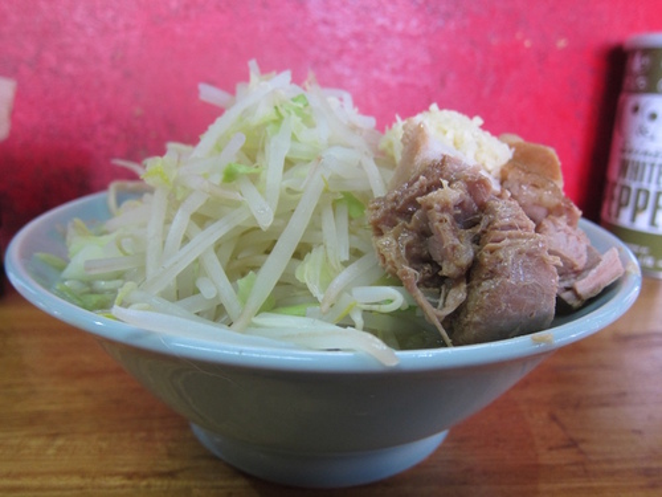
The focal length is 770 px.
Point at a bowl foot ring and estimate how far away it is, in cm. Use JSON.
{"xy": [318, 464], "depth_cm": 25.0}
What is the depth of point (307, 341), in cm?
21.8
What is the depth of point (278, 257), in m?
0.246
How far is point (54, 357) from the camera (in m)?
0.345
